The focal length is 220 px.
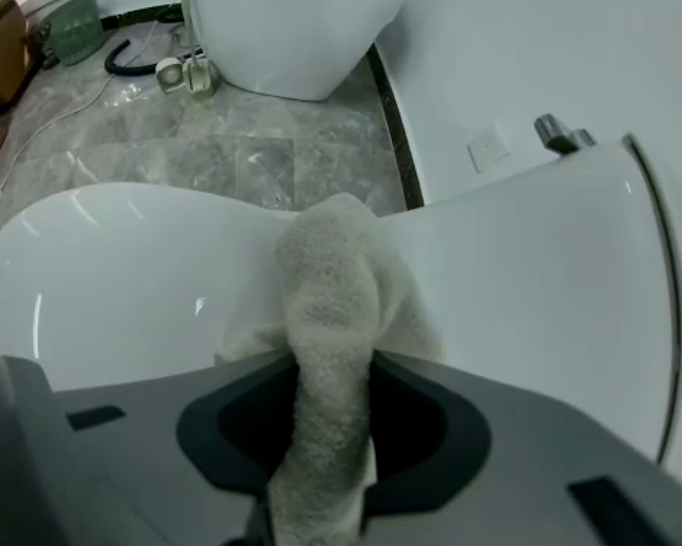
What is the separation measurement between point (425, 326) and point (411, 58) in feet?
3.155

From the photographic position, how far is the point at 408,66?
592 millimetres

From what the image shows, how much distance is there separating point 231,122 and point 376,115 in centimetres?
58.3

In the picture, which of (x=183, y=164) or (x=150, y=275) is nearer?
(x=150, y=275)

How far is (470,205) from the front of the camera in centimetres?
15.6

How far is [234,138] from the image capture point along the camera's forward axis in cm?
58.8

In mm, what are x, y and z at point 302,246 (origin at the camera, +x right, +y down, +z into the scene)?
(-18, -13, 102)

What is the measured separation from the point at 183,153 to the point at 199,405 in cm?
77.8

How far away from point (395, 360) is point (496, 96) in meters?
0.606

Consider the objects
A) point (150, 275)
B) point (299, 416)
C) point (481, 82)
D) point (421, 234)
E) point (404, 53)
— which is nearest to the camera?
point (299, 416)

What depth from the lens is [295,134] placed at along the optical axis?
0.654 metres

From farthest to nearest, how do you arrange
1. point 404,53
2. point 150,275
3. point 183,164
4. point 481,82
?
1. point 404,53
2. point 183,164
3. point 481,82
4. point 150,275

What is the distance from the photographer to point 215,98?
1.900ft

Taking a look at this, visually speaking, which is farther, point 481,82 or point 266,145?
point 266,145

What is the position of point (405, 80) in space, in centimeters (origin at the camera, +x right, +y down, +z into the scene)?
(25.4, -72.6, 63.0)

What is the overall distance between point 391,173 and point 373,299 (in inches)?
30.29

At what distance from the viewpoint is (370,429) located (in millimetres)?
93

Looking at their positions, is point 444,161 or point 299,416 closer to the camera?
point 299,416

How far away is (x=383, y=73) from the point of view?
737mm

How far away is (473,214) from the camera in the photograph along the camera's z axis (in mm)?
154

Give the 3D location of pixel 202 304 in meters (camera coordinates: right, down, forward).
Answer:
(-0.086, 0.021, 0.123)

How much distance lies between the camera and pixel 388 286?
0.108 meters

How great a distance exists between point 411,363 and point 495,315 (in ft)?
0.310
